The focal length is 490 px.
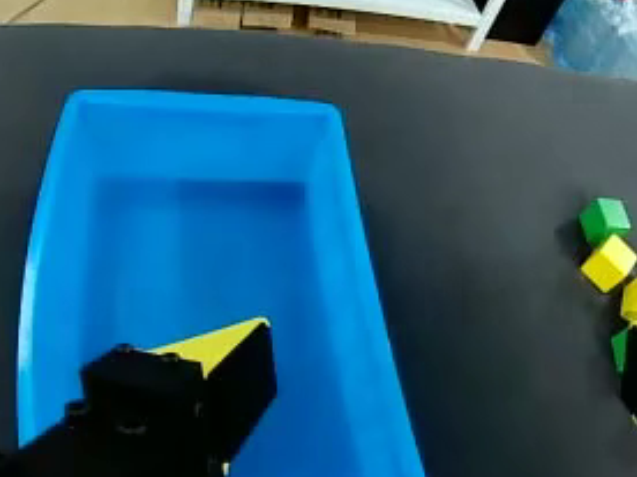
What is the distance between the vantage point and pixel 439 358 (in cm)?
29.5

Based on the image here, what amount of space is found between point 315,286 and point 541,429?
17.3 centimetres

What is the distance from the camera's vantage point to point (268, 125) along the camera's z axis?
0.950ft

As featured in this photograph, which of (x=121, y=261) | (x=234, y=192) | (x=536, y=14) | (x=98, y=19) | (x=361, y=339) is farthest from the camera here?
(x=536, y=14)

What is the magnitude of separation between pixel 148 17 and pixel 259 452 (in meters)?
1.520

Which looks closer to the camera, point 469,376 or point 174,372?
point 174,372

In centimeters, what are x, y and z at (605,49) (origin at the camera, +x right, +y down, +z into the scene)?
(109.5, -72.0, 153.3)

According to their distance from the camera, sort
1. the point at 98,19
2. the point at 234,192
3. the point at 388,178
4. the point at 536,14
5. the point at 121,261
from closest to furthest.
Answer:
1. the point at 121,261
2. the point at 234,192
3. the point at 388,178
4. the point at 98,19
5. the point at 536,14

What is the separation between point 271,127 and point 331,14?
4.892 ft

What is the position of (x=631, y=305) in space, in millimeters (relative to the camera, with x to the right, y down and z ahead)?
(238, 62, 322)

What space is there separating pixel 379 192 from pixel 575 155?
223 millimetres

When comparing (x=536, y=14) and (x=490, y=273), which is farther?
(x=536, y=14)

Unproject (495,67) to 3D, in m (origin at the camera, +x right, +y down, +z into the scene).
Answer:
(0.186, -0.183, 0.473)

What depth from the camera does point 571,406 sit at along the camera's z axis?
0.944 ft

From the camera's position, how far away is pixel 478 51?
1.704 m

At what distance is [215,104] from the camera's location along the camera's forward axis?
0.275m

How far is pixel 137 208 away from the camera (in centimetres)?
30.5

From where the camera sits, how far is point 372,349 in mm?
223

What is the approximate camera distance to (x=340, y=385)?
26.9 centimetres

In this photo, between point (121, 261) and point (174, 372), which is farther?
point (121, 261)

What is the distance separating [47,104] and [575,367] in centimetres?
43.8

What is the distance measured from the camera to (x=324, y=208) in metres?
0.296

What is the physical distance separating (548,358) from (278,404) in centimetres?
18.5
